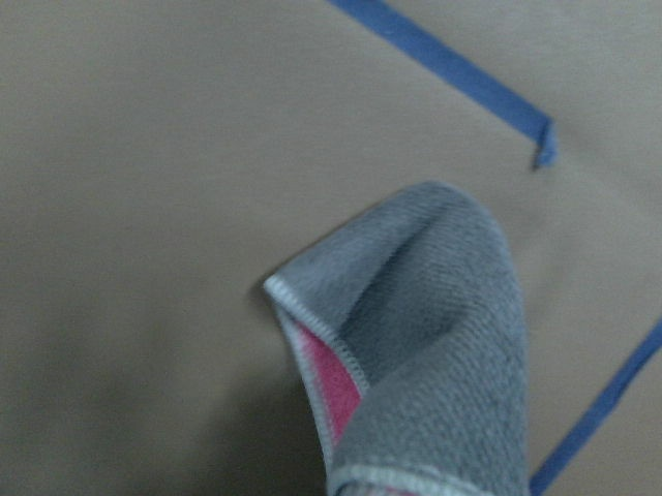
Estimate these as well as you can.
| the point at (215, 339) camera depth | 186 mm |
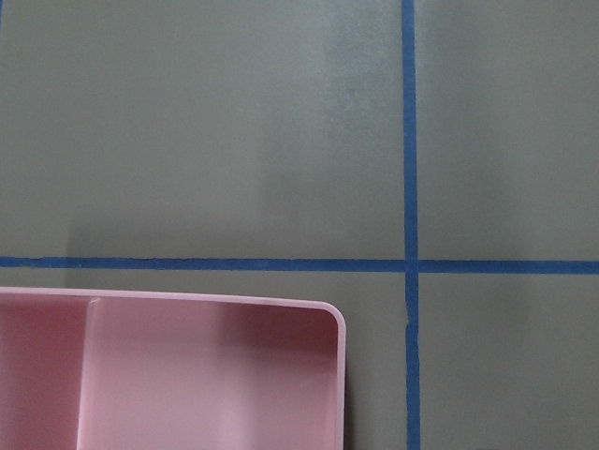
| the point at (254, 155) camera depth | 376 mm |
